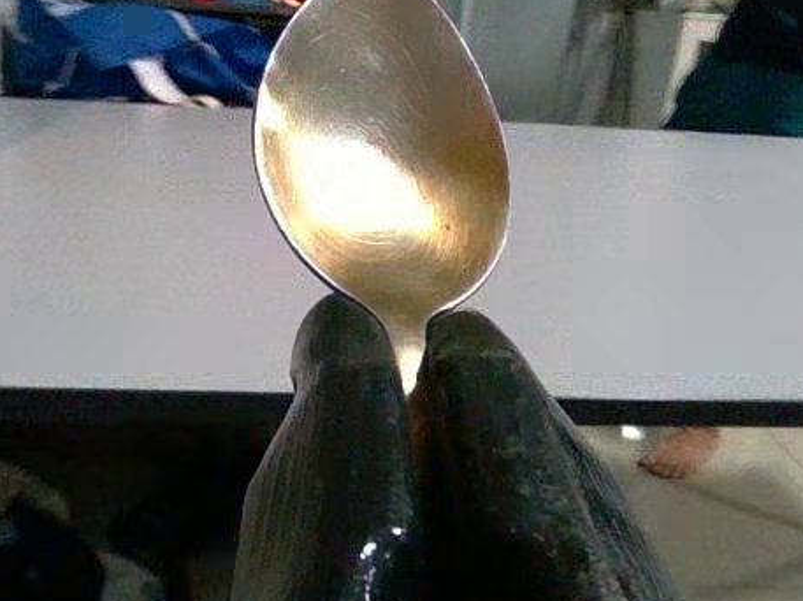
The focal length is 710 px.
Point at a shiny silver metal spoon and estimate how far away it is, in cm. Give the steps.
Location: (382, 157)
Opposite edges: (284, 26), (486, 277)
Size in pixels = sqrt((486 - 284)**2 + (277 - 26)**2) = 322 px
Actual size ~ 5.2 cm
Distance = focal length * actual size / size in pixels = 710 * 5.2 / 322 = 11.5 cm
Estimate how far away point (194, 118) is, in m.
0.81
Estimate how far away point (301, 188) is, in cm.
11.1
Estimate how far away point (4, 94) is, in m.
1.03
